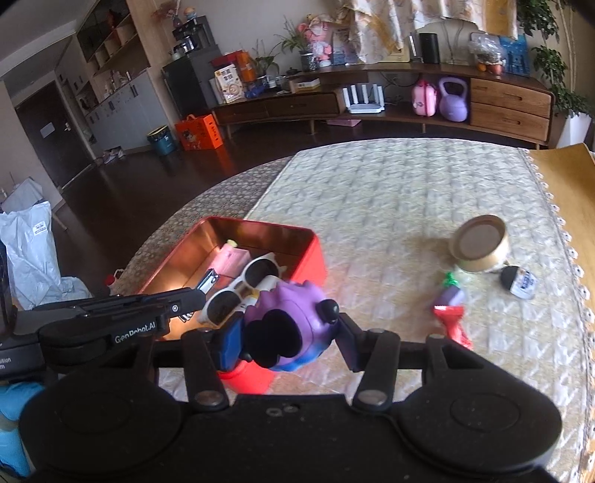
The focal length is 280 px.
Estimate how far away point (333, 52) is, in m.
1.557
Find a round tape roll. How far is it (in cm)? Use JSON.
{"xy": [480, 245], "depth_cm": 25.4}
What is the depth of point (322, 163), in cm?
53.3
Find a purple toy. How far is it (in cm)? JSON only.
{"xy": [290, 327], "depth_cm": 11.7}
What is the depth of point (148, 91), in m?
2.271
